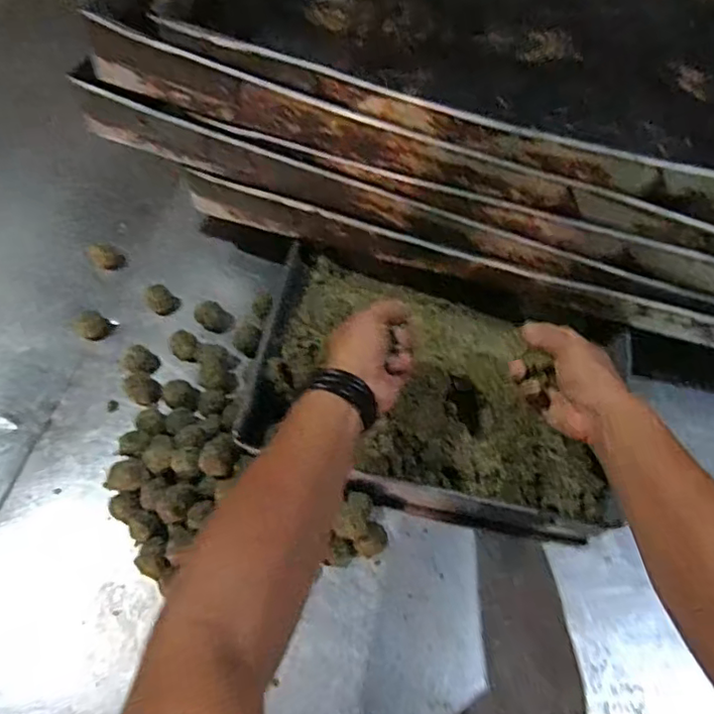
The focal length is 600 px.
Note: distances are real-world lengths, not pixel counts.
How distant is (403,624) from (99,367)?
0.419 m

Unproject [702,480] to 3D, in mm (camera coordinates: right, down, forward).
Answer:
(242, 87, 420)

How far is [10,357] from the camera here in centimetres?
65.4

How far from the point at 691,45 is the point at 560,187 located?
1.036 feet

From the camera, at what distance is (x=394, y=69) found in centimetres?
57.7

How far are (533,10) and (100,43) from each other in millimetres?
426

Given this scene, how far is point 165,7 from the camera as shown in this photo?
0.514 metres

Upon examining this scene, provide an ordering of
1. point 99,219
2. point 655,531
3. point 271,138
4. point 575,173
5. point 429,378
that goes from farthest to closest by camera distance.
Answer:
point 99,219
point 429,378
point 271,138
point 575,173
point 655,531

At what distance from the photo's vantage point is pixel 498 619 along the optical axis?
537 millimetres

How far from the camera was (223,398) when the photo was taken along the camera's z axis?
616 mm

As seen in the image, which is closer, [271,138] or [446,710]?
[446,710]

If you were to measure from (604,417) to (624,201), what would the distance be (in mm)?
183

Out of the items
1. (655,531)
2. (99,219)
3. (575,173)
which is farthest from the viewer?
(99,219)

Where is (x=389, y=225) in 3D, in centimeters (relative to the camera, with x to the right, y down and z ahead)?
(3.3, -13.2, 60.1)

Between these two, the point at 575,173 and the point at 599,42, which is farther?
the point at 599,42

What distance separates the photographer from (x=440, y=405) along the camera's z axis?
599 mm

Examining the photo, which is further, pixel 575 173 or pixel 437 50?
pixel 437 50

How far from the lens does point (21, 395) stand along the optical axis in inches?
25.01

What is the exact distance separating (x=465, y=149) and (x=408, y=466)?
11.31 inches

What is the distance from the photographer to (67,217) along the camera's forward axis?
768mm

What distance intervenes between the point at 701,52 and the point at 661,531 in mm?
541

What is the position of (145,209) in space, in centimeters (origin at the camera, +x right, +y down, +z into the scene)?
(-28.1, -19.6, 79.5)

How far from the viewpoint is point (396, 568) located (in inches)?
22.09
